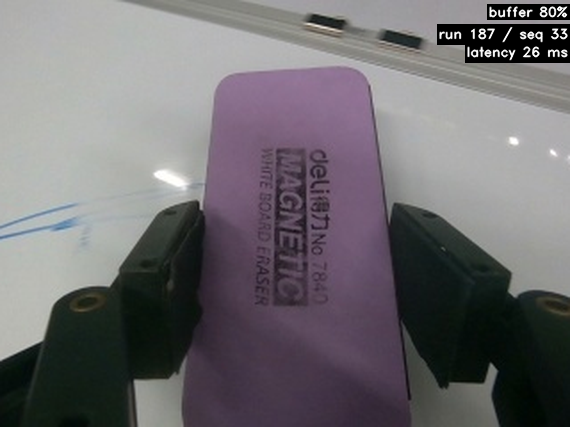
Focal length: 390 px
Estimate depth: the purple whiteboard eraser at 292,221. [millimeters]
90
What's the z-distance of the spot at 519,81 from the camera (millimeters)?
157
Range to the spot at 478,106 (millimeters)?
153
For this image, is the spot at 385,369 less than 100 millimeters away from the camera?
Yes.
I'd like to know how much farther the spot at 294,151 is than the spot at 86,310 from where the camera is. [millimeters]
36
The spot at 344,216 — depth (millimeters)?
90
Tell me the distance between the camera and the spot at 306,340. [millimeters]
80
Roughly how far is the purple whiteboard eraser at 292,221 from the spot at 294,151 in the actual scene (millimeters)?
19
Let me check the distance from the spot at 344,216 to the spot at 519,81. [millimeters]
115
